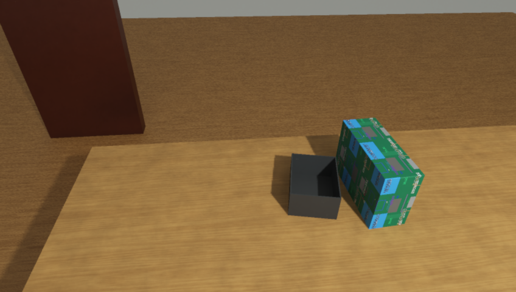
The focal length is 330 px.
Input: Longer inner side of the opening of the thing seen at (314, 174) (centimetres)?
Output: 16
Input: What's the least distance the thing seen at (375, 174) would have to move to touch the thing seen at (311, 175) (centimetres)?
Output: 2
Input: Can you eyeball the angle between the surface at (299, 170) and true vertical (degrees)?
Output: 0
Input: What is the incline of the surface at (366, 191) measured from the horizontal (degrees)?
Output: 90
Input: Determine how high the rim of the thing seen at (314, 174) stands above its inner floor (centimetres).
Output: 7
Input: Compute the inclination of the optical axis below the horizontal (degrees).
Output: 37
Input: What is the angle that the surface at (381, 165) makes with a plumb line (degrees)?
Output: 90
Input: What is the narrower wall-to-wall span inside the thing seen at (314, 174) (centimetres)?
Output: 12
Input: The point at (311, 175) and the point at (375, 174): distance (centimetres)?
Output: 25
